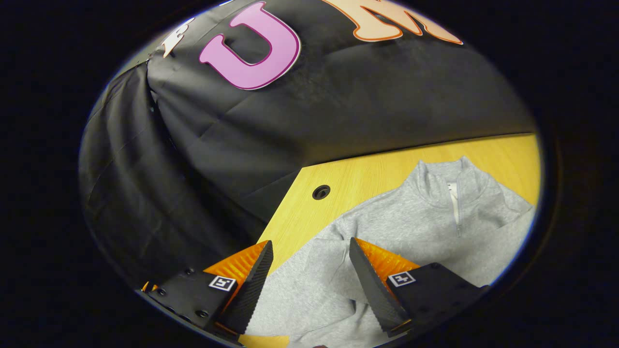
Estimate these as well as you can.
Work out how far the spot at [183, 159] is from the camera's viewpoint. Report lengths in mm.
541 mm

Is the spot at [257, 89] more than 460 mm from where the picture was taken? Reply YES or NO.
NO

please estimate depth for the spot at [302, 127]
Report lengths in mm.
412 mm

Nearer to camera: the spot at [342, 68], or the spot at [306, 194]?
The spot at [342, 68]

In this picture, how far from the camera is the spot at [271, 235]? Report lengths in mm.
445 mm

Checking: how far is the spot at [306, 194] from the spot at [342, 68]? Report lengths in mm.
404 mm

